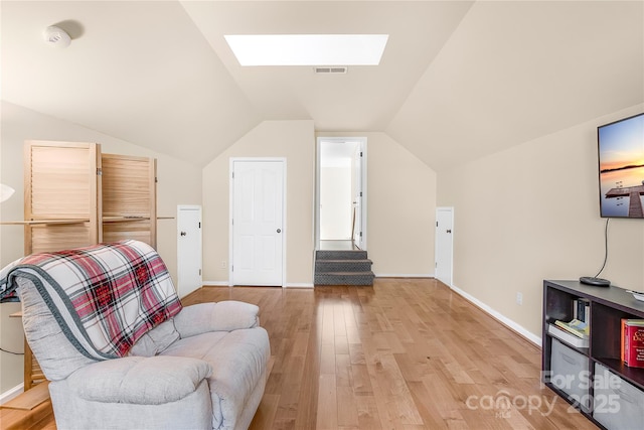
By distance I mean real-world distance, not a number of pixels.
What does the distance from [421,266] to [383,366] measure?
309cm

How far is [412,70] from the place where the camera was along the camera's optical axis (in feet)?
9.21

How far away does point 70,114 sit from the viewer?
2.21m

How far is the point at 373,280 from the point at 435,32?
11.9 feet

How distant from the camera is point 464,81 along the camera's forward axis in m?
2.54

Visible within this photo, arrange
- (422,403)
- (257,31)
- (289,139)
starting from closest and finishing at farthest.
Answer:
(422,403)
(257,31)
(289,139)

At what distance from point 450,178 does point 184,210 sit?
4068 mm

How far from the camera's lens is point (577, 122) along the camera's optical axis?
2174 mm

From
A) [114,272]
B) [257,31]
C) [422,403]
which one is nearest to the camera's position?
[114,272]

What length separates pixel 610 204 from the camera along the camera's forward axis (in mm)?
1896

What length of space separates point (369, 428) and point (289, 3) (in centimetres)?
275

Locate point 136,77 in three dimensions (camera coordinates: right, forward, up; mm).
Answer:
(-1476, 2232, 1096)

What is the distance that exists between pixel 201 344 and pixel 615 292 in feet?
8.38

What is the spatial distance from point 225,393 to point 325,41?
2831mm

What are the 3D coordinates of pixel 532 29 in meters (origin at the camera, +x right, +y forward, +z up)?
(1.33, 1.77, 1.17)

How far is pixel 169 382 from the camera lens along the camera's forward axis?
1.08 meters

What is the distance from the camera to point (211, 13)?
6.68 feet

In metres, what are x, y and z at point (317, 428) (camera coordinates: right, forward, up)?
(-0.03, 1.60, -1.21)

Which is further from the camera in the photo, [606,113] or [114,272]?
[606,113]

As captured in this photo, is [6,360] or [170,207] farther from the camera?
[170,207]

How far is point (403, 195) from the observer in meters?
5.04

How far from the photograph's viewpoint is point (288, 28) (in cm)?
222

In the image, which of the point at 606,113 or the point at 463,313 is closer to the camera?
the point at 606,113
